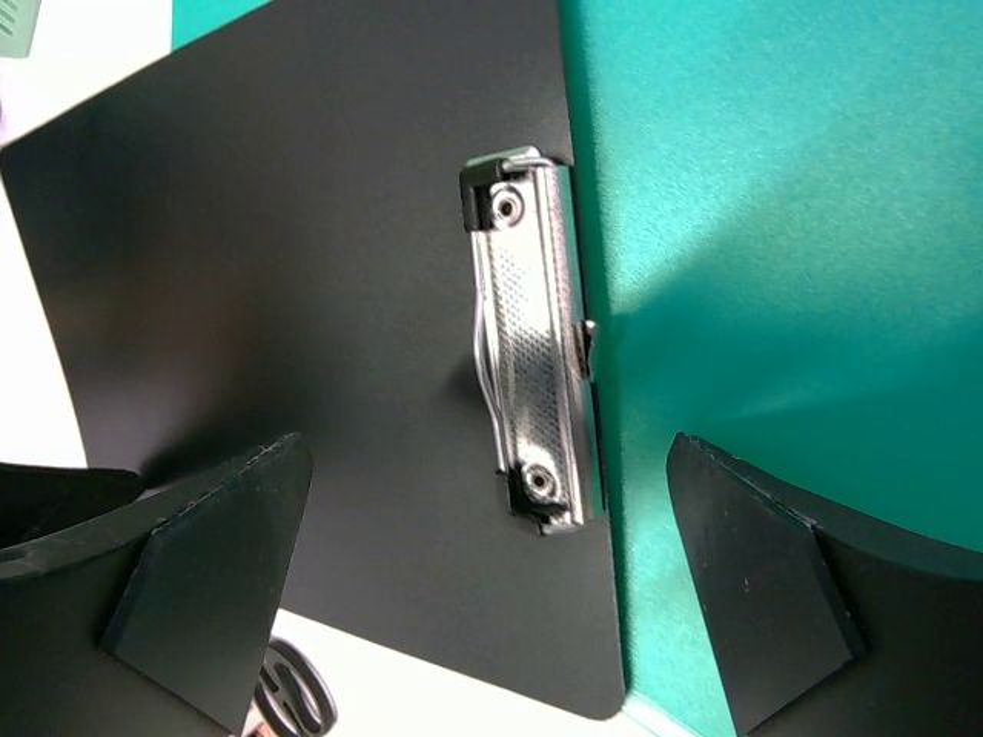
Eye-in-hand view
I need the width of the metal clip.

1.3 inches

I'd like the real length of the metal clip, please.

4.0 inches

Camera distance of the metal clip?

6.0 inches

